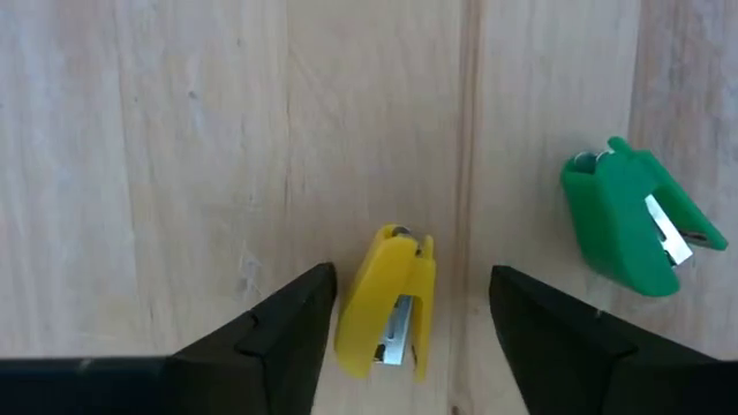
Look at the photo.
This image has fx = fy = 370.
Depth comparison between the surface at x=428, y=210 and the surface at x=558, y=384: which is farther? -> the surface at x=428, y=210
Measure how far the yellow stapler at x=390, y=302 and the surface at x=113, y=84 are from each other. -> around 9.4 centimeters
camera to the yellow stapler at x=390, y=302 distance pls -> around 9.2 centimeters
